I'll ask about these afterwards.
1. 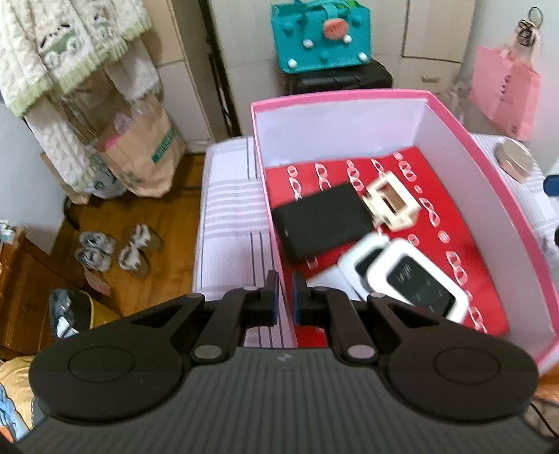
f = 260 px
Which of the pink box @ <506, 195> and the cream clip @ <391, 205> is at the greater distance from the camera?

cream clip

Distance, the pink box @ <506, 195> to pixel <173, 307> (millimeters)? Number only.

256

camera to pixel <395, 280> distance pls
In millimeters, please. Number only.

205

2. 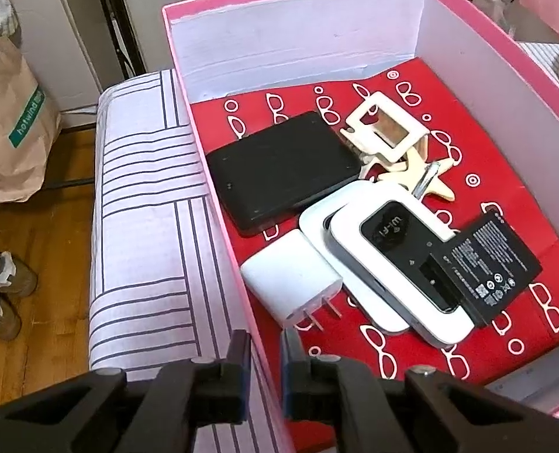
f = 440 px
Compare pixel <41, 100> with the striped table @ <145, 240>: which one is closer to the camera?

striped table @ <145, 240>

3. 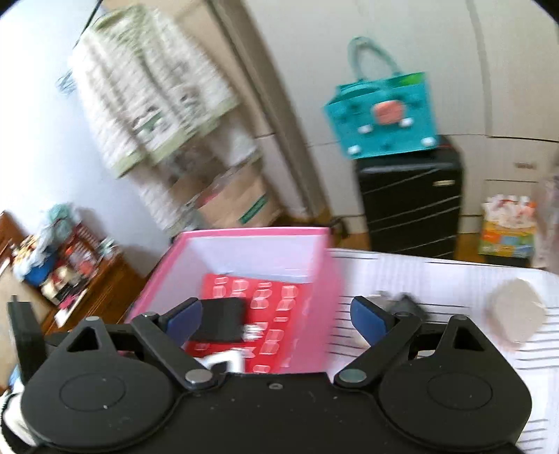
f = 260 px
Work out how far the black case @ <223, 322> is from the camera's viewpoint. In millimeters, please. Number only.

324

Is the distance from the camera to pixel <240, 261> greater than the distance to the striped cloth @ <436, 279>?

yep

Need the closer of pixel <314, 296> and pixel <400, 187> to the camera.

pixel <314, 296>

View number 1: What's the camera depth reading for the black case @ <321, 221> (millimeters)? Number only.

253

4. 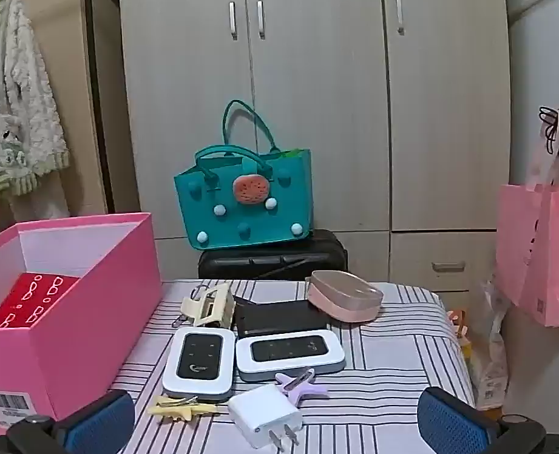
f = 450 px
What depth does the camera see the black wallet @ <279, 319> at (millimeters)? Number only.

466

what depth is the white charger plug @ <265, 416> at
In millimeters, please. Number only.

310

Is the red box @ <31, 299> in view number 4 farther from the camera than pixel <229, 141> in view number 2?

yep

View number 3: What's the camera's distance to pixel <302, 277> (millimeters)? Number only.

342

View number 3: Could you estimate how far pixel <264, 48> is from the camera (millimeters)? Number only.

770

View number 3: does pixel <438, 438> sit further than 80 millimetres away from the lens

nope

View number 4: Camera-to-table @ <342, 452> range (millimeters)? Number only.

298

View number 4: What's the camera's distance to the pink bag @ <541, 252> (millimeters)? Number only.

794

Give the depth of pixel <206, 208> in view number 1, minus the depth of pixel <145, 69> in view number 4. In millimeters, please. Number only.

-874

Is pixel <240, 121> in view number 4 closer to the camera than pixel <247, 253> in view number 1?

nope

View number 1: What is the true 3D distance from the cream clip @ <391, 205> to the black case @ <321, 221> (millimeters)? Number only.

81

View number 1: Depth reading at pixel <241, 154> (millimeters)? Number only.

356

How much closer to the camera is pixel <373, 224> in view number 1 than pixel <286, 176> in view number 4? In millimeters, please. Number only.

820

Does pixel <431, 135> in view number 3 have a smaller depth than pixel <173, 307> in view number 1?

nope

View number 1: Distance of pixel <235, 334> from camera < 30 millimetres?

nope

